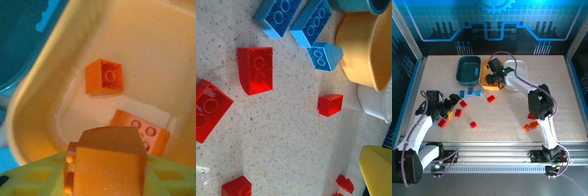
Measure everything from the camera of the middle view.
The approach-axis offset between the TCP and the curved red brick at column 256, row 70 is ten centimetres.
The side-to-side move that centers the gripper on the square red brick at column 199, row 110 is seven centimetres to the left.
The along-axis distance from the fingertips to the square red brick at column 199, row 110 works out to five centimetres.
